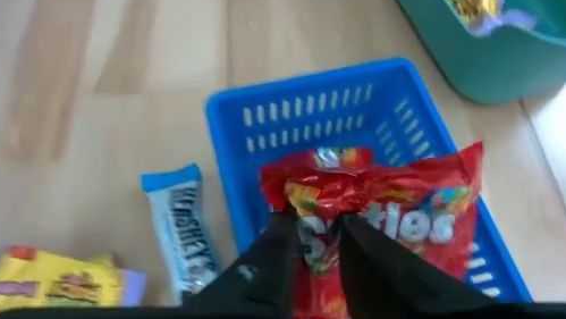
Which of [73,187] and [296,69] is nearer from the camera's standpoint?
[73,187]

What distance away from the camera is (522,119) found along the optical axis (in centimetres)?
26.0

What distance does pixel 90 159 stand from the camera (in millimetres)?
223

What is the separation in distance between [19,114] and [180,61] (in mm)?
105

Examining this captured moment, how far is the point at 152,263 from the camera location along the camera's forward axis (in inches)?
7.89

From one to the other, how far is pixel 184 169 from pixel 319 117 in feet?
0.275

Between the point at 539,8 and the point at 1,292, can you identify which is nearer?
the point at 1,292

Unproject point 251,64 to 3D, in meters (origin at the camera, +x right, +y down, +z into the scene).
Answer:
(-0.022, -0.067, 0.262)

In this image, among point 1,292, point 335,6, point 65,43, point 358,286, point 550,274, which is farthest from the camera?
point 335,6

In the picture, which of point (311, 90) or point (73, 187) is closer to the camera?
point (311, 90)

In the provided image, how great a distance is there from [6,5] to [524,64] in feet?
1.132

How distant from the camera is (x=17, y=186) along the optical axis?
21.3 cm

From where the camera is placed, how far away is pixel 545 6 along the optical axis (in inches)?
11.77

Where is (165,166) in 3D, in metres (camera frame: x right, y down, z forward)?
(-0.071, 0.004, 0.225)

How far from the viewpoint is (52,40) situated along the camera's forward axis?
0.846 ft

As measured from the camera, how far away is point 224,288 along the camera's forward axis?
6.2 cm

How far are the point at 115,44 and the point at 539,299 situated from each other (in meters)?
0.315

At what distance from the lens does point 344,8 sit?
11.46 inches

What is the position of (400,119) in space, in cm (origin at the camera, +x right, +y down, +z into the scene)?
(6.7, -2.3, 21.0)

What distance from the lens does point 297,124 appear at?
214 millimetres

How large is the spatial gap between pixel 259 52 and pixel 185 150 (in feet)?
0.296

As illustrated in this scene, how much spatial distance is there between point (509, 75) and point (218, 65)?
0.186 m

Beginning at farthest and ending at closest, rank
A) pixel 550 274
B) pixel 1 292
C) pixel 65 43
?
pixel 65 43 → pixel 550 274 → pixel 1 292
